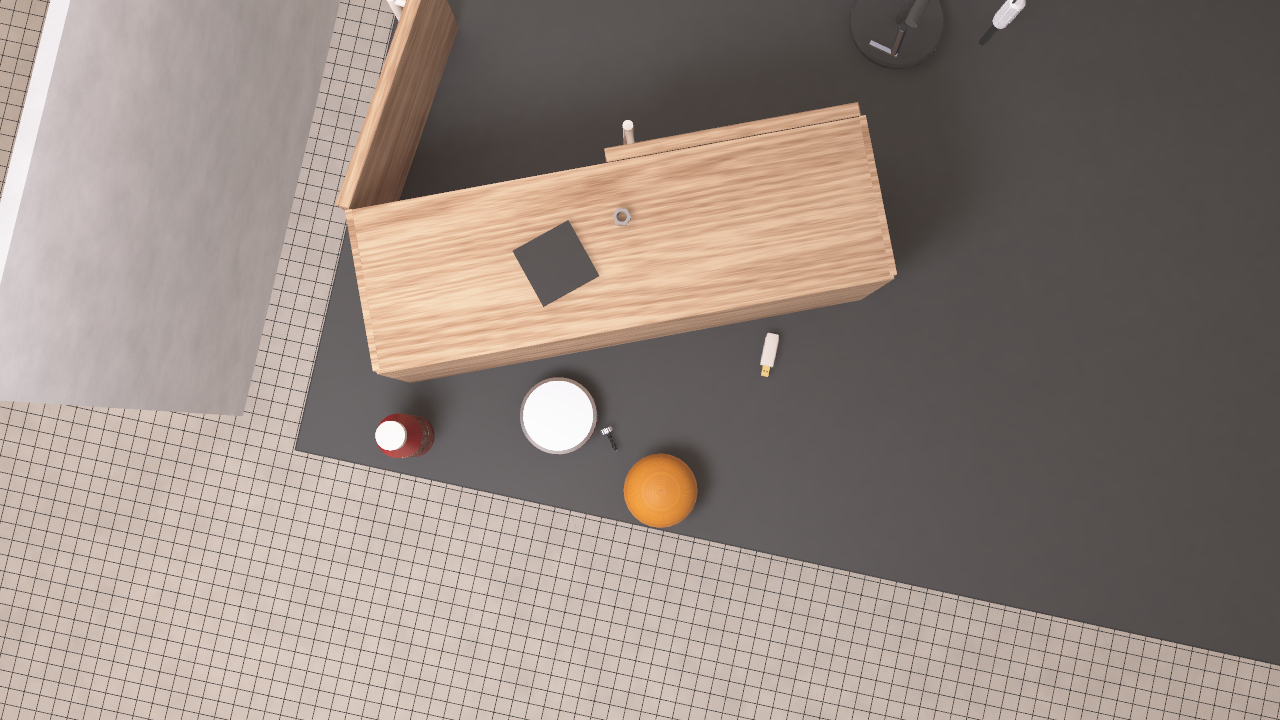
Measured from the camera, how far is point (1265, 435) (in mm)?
1550

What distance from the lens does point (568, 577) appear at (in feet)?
7.71

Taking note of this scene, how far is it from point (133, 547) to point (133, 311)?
28.36 inches

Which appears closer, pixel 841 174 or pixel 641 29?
pixel 841 174

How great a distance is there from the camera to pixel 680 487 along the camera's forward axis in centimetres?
147.6

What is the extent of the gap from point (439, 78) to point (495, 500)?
972 mm

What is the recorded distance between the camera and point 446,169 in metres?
1.57

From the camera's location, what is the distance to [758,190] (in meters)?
1.36

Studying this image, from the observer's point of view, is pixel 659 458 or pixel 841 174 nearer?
pixel 841 174

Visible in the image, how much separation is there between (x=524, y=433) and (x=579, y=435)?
0.200 feet

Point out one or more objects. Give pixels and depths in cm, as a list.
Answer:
- bottle [404,435]: 140.1 cm
- hex key [896,44]: 121.5 cm

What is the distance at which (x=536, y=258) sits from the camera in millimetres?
1352

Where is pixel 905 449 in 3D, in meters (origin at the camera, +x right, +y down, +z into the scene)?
(0.299, 0.101, 1.549)

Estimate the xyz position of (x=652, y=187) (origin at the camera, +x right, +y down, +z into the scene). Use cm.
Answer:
(1.2, -17.0, 136.1)

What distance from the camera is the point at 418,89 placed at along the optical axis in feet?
4.87

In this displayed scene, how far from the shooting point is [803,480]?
5.074 ft

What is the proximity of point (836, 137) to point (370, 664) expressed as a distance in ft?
4.55

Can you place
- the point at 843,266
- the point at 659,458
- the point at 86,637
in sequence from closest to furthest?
the point at 843,266 → the point at 659,458 → the point at 86,637
